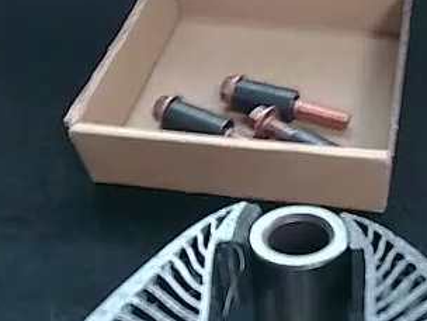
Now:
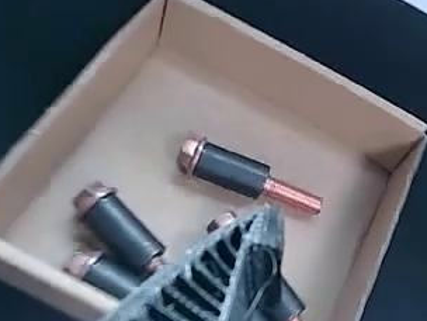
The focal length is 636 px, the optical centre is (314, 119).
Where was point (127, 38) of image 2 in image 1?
out of view
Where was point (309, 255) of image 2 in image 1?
[351, 103]
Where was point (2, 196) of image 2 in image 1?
[93, 108]
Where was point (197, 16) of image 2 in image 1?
out of view
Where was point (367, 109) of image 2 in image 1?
out of view
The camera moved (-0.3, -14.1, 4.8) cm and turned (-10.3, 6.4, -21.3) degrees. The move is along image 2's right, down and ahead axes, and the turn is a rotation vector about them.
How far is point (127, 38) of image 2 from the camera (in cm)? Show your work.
Same point in image 1: out of view, so can't triangulate
Estimated depth ≈ 31.3 cm
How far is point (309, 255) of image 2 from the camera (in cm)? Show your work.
Same point in image 1: (351, 103)
Lens distortion: small
Without the rotation = (351, 103) rotated by (10.3, -6.4, 21.3) degrees = (306, -9)
Parallax in y = -9 − 255 = -264 px
Pixels from centre = -9 − 119 = -128 px
Depth = (focal length × move down − pixels from centre × move ahead) ÷ parallax = (636 × (-14.1) − (-128) × 4.8) ÷ (-264) = (-8967.6 − (-614.4)) ÷ (-264) = -8353.2 ÷ (-264) = 31.6 cm
